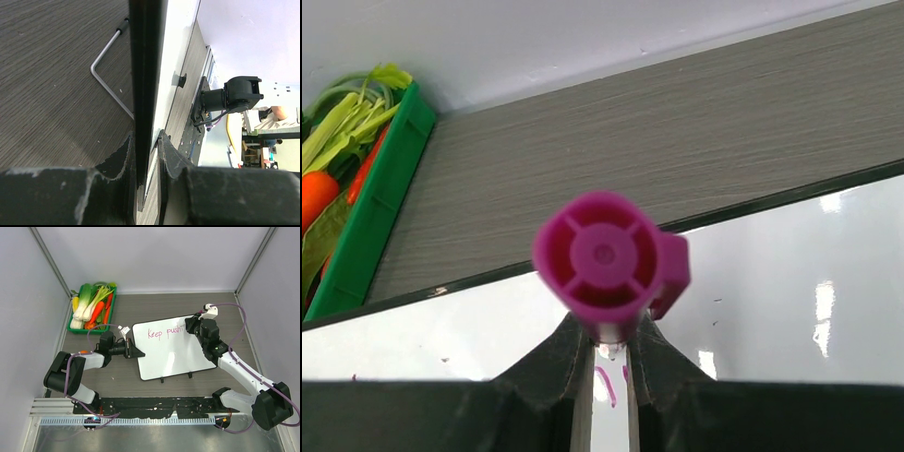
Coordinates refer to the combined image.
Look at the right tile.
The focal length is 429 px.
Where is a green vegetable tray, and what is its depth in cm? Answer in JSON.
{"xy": [377, 219], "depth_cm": 53.4}
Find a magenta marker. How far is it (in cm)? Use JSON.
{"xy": [601, 256], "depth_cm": 6.0}
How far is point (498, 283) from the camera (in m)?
0.211
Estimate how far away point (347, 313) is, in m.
0.244
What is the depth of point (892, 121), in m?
0.368
